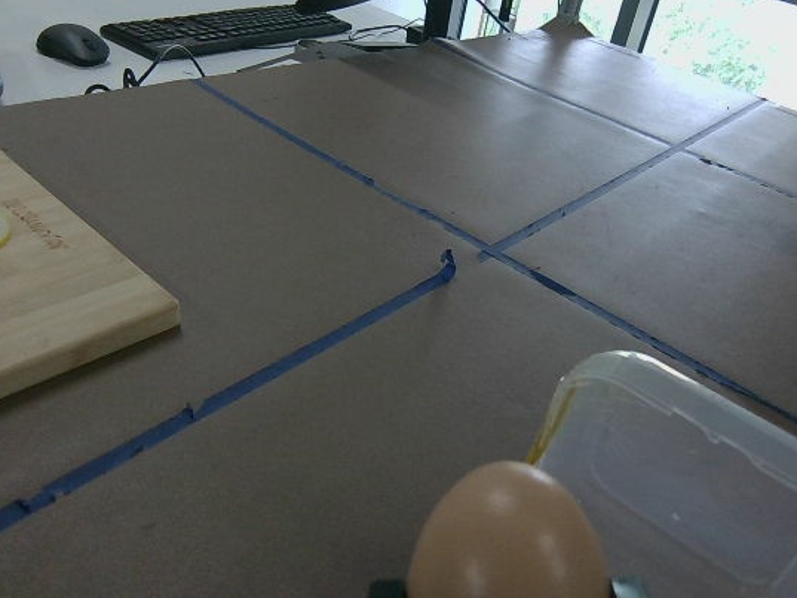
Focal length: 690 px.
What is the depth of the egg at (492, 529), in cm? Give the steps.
Real size ≈ 3.9 cm
Endpoints: (422, 529), (592, 529)
Apparent size = 592 − 422 = 170 px
Depth = focal length × real size ÷ apparent size = 690 × 3.9 ÷ 170 = 15.8 cm
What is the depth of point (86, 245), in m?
0.422
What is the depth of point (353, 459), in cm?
34.6
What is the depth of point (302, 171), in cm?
59.9
